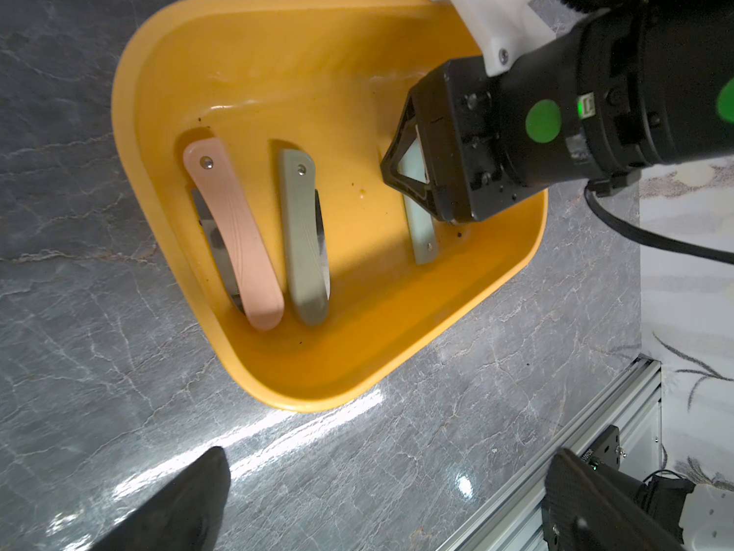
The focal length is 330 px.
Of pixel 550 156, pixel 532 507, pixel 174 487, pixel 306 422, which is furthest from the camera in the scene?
pixel 532 507

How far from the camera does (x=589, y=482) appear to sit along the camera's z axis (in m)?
0.072

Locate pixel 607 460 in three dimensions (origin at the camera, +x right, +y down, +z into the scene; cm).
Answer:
(35.9, 25.8, 46.8)

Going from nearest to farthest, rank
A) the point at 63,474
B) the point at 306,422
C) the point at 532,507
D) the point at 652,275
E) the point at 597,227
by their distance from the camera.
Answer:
the point at 63,474
the point at 306,422
the point at 532,507
the point at 597,227
the point at 652,275

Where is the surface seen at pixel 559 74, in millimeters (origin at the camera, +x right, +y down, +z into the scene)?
(73, -71, 122)

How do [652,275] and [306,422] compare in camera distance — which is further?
[652,275]

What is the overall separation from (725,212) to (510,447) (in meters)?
0.482

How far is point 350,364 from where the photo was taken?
0.608 feet

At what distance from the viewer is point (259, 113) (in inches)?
7.63

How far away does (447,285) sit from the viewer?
23.7 centimetres

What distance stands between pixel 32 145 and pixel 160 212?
0.082m

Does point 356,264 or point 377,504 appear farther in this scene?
point 377,504

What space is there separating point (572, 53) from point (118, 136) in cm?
16.0

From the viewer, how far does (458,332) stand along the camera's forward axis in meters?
0.299

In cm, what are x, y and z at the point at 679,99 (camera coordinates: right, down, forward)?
(9.6, -5.0, 9.6)

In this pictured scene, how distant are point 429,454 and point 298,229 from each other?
0.216 meters

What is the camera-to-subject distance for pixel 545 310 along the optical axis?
378mm

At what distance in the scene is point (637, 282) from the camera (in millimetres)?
534

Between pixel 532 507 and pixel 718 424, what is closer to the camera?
pixel 532 507

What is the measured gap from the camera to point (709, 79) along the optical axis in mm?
89

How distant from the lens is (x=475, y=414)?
12.47 inches

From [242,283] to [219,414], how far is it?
0.073m

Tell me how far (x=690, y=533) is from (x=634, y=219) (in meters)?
0.422
